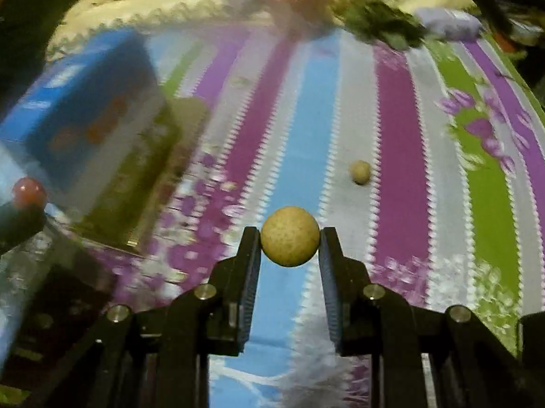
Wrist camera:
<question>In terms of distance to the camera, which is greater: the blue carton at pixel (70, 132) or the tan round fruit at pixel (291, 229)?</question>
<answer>blue carton</answer>
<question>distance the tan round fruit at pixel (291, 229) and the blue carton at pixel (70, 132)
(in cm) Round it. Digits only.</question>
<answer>21</answer>
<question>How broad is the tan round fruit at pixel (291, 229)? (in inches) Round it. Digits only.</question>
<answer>1</answer>
